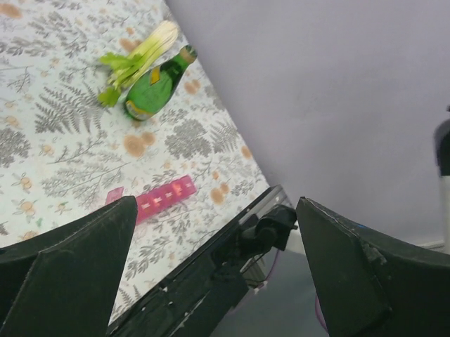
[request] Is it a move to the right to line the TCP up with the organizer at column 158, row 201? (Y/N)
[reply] N.
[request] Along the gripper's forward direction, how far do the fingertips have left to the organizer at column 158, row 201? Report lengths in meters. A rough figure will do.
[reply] Around 0.19m.
